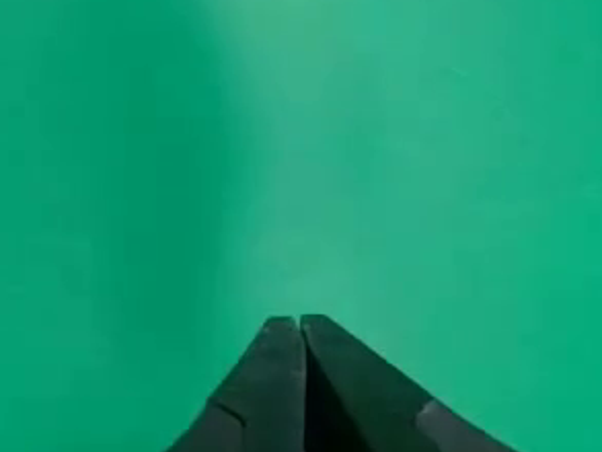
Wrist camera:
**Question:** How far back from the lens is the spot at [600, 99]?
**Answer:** Close to 18.9 cm.

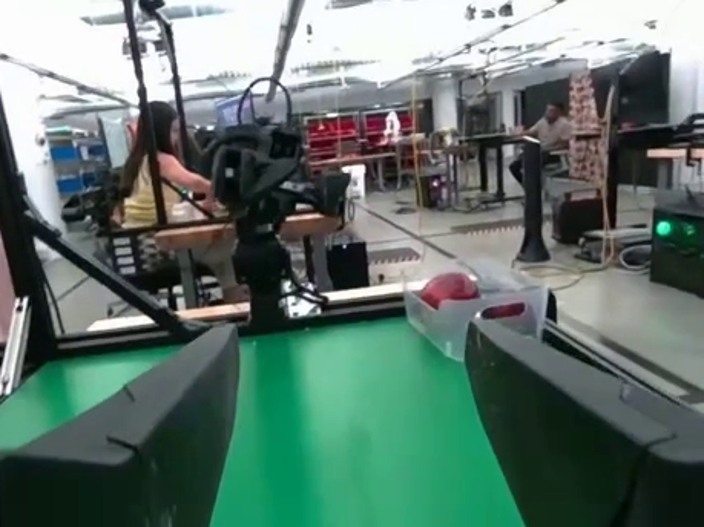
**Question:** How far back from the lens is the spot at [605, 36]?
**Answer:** Close to 527.6 cm.

